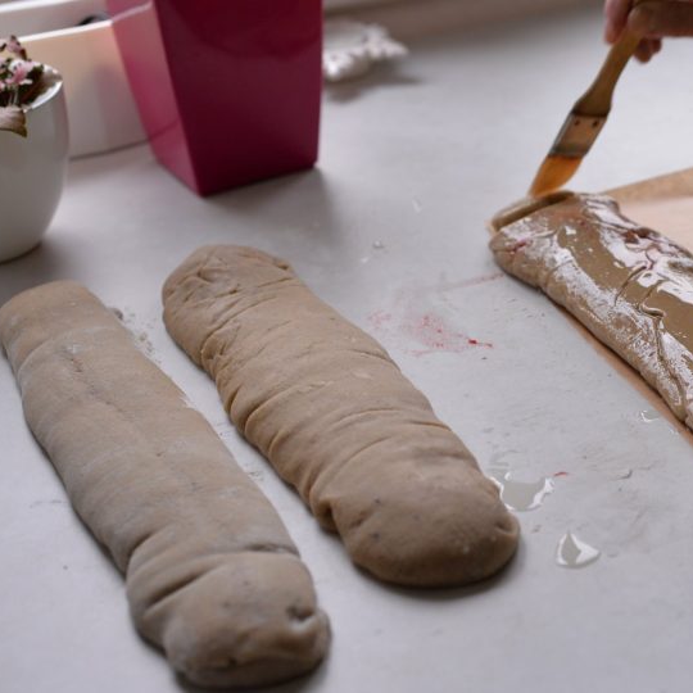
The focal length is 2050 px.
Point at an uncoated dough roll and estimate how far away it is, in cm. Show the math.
Position in the image: (338, 420)
Edges: (186, 261), (487, 576)
Span in pixels = sqrt((487 - 186)**2 + (576 - 261)**2) = 436 px
True span ~ 22.4 cm
Distance from the camera = focal length * true span / span in pixels = 2050 * 22.4 / 436 = 105.3 cm
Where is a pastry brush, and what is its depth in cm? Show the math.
Position in the image: (584, 121)
Edges: (538, 195), (635, 3)
Span in pixels = sqrt((635 - 538)**2 + (195 - 3)**2) = 215 px
True span ~ 13.2 cm
Distance from the camera = focal length * true span / span in pixels = 2050 * 13.2 / 215 = 125.9 cm
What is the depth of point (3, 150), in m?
1.199
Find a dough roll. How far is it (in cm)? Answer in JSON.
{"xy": [683, 343], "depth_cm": 110.8}
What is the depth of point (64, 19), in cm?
139.4
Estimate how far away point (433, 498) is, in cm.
98.9
